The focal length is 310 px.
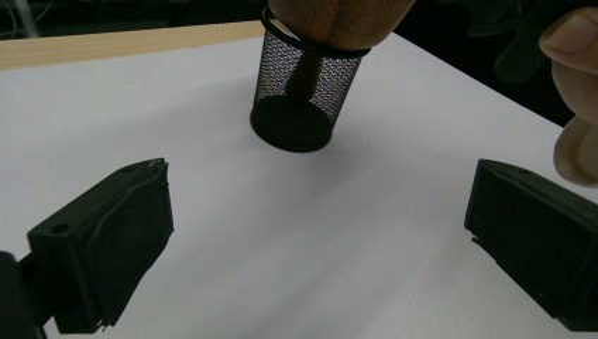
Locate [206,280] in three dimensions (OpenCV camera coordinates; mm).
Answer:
(-55, 66, 183)

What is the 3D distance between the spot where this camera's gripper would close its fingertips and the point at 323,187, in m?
0.147

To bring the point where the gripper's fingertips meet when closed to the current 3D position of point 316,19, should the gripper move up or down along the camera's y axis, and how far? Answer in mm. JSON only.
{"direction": "up", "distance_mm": 100}

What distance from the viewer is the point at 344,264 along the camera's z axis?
213 mm

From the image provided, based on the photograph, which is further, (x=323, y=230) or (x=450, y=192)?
(x=450, y=192)

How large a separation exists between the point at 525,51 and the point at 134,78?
32.4 centimetres

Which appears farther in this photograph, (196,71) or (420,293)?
(196,71)

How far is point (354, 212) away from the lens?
0.248 m

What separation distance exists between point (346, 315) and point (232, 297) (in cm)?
7.1

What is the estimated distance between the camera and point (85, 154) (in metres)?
0.225

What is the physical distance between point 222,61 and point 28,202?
0.244m

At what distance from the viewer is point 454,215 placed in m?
0.274

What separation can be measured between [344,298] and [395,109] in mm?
261

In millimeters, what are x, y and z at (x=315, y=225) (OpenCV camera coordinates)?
(12, 42, 230)

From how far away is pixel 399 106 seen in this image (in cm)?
38.9

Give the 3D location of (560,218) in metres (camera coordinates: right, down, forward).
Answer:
(0.054, 0.010, 0.063)

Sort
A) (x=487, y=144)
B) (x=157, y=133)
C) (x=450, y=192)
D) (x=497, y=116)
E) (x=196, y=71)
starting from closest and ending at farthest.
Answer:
(x=157, y=133), (x=450, y=192), (x=196, y=71), (x=487, y=144), (x=497, y=116)

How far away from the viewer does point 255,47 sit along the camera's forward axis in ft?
1.349

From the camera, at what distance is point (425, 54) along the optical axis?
55.4cm

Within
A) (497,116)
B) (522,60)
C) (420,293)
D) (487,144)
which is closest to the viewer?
(522,60)

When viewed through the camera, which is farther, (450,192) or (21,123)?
(450,192)

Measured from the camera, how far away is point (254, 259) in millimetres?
200

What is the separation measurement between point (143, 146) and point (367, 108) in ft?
0.811

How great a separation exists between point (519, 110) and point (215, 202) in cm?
49.3

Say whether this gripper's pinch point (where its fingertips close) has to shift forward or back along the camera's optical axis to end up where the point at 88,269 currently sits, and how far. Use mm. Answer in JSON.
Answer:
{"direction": "back", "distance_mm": 56}

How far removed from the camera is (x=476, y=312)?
0.211m

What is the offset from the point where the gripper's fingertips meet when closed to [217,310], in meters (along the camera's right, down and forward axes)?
(-0.056, 0.072, 0.059)
